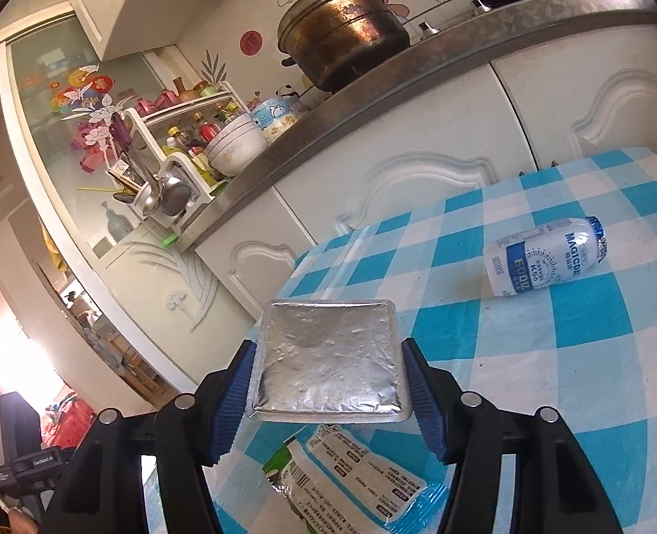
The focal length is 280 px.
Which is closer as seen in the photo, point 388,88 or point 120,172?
point 388,88

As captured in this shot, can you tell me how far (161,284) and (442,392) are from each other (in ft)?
2.824

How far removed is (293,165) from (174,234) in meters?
0.485

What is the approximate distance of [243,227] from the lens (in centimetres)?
60.6

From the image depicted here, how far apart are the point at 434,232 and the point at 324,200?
0.216 meters

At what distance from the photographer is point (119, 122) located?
50.9 centimetres

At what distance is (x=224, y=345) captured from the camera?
0.848m

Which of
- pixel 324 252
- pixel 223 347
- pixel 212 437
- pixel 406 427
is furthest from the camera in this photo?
pixel 223 347

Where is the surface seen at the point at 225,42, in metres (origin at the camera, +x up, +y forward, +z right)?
(0.890, 0.795, -0.411)

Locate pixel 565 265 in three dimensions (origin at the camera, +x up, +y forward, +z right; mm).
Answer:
(2, 136, 154)

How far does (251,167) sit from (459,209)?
1.138ft

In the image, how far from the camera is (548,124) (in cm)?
24.2

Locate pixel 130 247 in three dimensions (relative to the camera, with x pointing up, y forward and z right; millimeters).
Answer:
(62, 697, -595)

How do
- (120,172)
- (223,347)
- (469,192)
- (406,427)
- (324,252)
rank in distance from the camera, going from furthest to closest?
(223,347)
(120,172)
(324,252)
(469,192)
(406,427)

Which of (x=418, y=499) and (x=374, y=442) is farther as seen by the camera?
(x=374, y=442)

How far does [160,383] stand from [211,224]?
2.504 meters

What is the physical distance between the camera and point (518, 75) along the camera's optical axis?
0.736ft

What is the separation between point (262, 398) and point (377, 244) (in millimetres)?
316

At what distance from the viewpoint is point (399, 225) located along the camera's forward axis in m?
0.396

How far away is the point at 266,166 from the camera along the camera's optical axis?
44.9 cm

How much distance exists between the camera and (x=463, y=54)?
22.8 centimetres

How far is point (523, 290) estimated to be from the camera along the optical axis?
0.161m

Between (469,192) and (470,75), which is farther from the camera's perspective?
(469,192)
